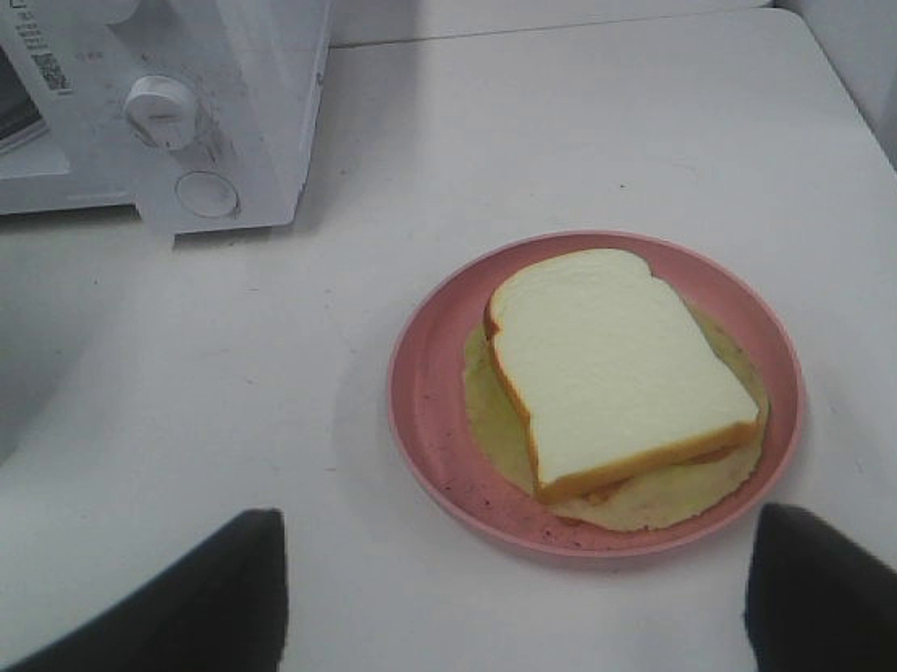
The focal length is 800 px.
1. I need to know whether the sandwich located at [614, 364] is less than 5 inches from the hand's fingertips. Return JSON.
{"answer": false}
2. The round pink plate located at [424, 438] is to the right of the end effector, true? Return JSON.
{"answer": false}
